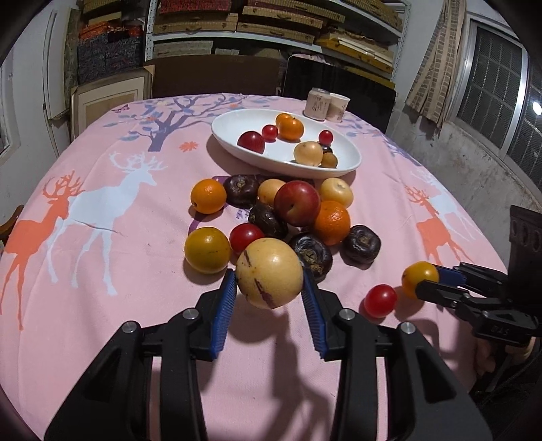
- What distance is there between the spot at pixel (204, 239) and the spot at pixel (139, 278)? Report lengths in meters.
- ~0.069 metres.
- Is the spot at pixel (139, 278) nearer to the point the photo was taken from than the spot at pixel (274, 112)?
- Yep.
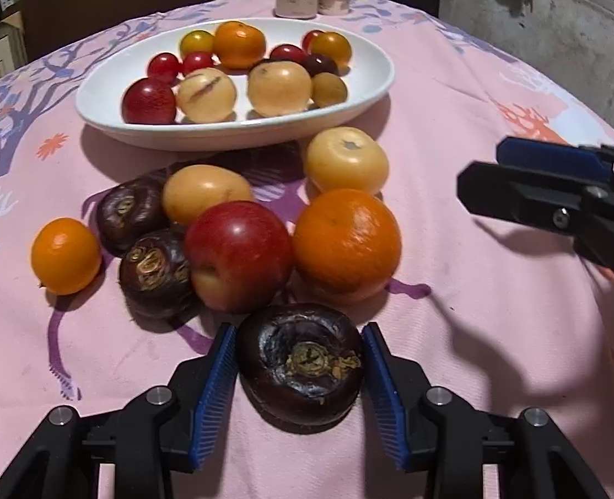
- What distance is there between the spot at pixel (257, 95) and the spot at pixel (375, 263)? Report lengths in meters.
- ~0.135 metres.
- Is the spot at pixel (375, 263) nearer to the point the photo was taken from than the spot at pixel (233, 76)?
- Yep.
